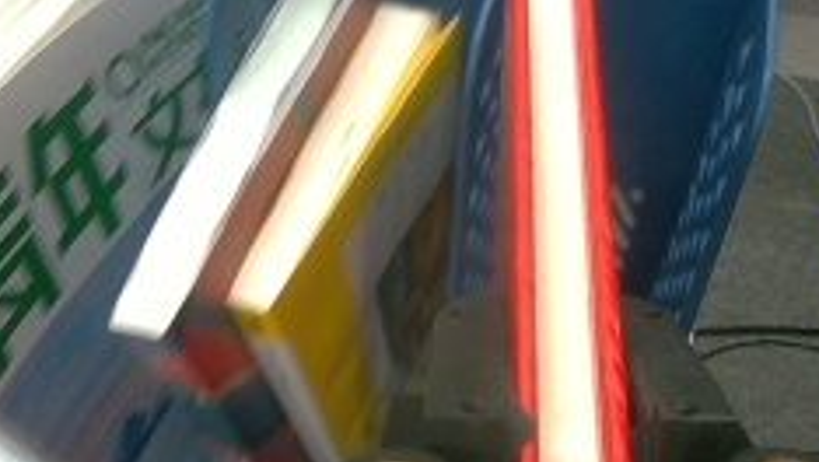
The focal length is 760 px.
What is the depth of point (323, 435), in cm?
30.7
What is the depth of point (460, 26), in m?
0.300
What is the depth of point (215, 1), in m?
0.227
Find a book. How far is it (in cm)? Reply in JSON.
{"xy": [337, 285], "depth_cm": 26.8}
